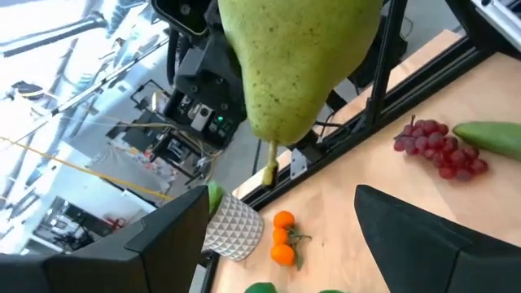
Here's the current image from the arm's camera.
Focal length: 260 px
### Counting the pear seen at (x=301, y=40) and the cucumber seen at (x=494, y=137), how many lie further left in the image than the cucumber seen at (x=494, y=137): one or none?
one

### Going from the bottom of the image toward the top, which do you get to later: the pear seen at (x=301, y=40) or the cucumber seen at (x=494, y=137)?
the pear

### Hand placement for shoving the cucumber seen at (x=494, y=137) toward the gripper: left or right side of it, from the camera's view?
right

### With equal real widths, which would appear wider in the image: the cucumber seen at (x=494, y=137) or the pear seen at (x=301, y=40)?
the pear

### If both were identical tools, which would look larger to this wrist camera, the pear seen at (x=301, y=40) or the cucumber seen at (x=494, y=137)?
the pear

